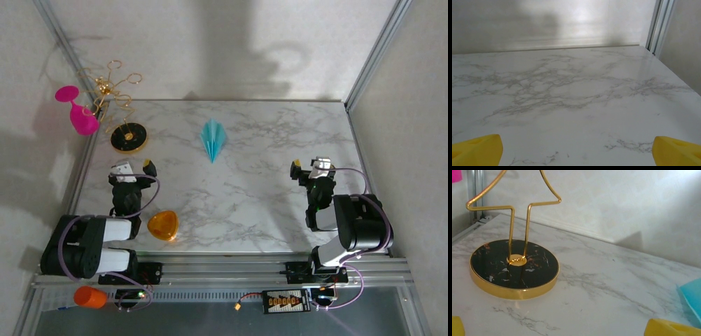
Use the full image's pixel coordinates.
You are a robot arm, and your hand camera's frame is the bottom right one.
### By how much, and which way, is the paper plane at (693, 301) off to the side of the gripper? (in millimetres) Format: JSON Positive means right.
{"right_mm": 249}

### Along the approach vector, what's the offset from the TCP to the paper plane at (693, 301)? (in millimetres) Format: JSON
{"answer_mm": 190}

